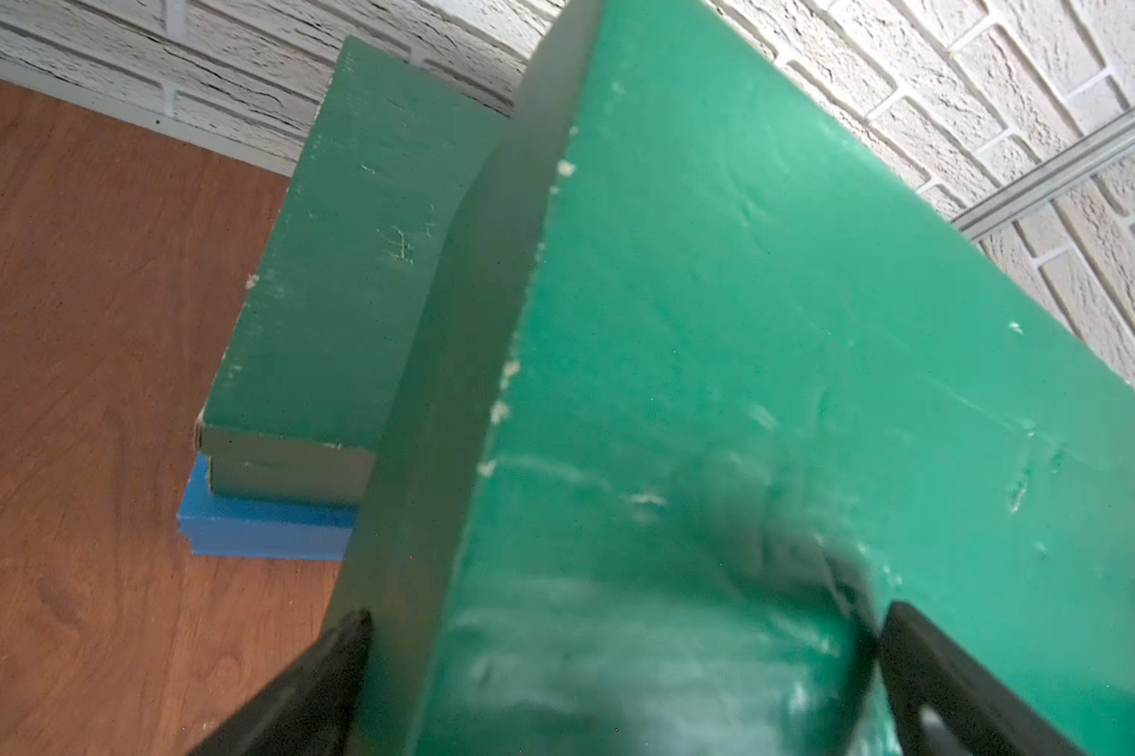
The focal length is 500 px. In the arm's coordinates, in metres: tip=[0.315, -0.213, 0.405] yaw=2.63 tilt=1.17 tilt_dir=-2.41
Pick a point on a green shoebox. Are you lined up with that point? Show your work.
Green shoebox: pixel (742, 309)
Going straight down, the gripper lands at: (635, 616)
Gap right in the picture ≈ -0.003 m
Gap up in the picture ≈ 0.044 m
Picture right, in the arm's axes = (cos(yaw), sin(yaw)) = (cos(2.63), sin(2.63)) = (-0.872, 0.490)
Picture up, in the arm's axes = (-sin(yaw), cos(yaw)) = (-0.490, -0.872)
Move = gap right * picture right + gap up * picture up = -0.003 * (-0.872, 0.490) + 0.044 * (-0.490, -0.872) = (-0.019, -0.040) m
Target = tip + move = (0.315, -0.213) + (-0.019, -0.040) = (0.296, -0.253) m
Distance to move = sqrt((-0.019)^2 + (-0.040)^2) = 0.044 m
Lined up (within 0.02 m)? 0.044 >= 0.02, so no
